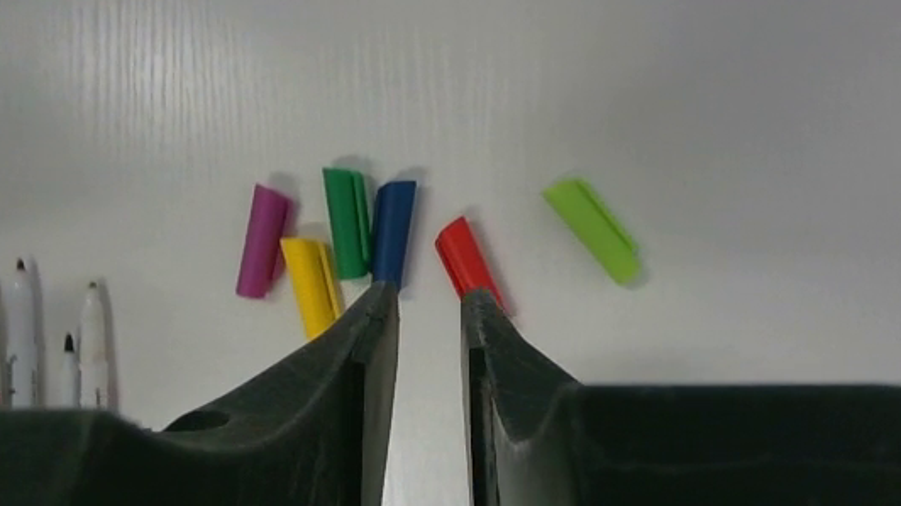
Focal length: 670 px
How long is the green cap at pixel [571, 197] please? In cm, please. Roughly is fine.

4 cm.

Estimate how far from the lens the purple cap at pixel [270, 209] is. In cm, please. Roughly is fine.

24 cm.

